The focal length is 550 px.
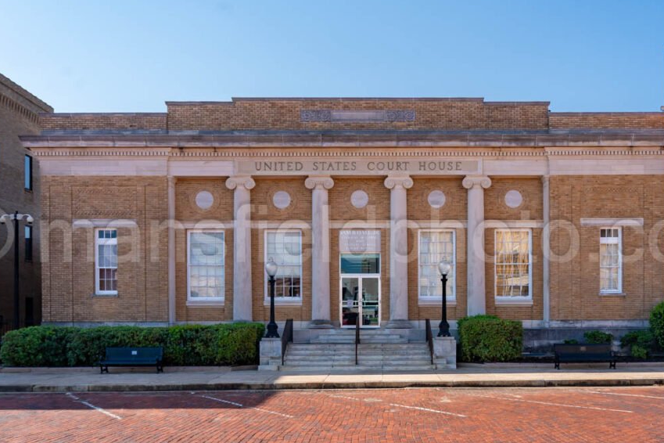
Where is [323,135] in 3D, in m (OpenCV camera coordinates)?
(-0.32, -3.30, 21.01)

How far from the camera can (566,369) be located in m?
17.7

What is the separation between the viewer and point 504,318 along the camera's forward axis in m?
20.7

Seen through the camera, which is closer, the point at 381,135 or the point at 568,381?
the point at 568,381

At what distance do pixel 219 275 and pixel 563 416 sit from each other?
568 inches

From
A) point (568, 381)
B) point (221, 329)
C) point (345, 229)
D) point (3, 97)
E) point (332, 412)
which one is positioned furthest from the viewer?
point (3, 97)

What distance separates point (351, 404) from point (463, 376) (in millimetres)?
4546

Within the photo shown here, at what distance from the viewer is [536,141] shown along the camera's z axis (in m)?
20.6

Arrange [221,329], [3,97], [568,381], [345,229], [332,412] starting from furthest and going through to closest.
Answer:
[3,97] > [345,229] > [221,329] > [568,381] > [332,412]

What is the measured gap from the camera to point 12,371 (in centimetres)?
1839

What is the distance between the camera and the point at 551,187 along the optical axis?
20734 millimetres

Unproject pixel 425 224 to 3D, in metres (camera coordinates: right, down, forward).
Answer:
(3.70, 0.11, 21.53)

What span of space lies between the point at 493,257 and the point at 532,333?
127 inches

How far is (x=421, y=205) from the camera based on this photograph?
21.6m

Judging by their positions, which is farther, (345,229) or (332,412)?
(345,229)

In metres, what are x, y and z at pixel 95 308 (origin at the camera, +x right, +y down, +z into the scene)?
(-9.11, 3.37, 21.41)

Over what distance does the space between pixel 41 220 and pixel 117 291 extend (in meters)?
3.99

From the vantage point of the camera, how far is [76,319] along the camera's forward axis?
21.4 meters

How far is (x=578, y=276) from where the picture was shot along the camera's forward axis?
20434 millimetres

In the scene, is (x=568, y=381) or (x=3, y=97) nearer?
(x=568, y=381)

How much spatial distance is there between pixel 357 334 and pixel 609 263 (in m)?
10.3

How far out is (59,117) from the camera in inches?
864

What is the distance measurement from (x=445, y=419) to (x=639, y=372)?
351 inches
